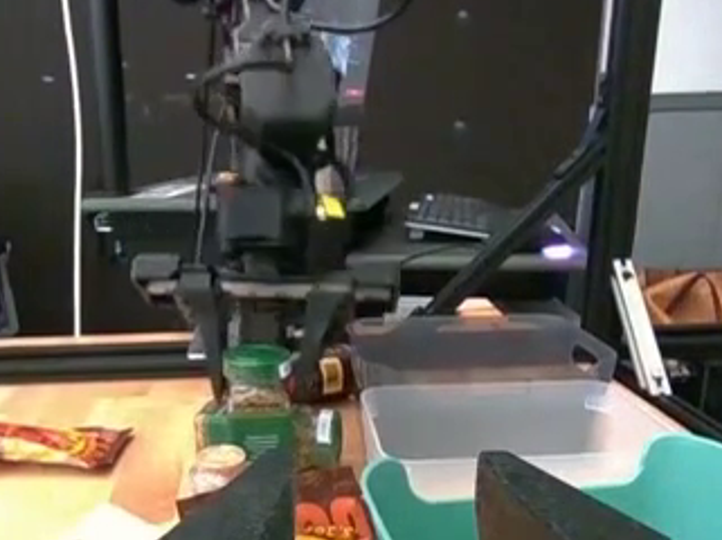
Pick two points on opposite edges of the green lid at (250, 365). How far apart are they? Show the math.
Physical size ≈ 3.9 cm
Endpoints: (223, 365), (284, 365)
Size in pixels = 284 − 223 = 61 px
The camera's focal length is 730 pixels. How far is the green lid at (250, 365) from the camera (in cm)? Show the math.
Depth = focal length × physical size ÷ size in pixels = 730 × 3.9 ÷ 61 = 46.7 cm
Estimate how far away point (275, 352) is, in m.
0.49
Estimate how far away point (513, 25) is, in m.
3.12
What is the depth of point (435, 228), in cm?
122.4
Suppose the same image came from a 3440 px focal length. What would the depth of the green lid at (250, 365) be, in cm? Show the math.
Depth = focal length × physical size ÷ size in pixels = 3440 × 3.9 ÷ 61 = 219.9 cm
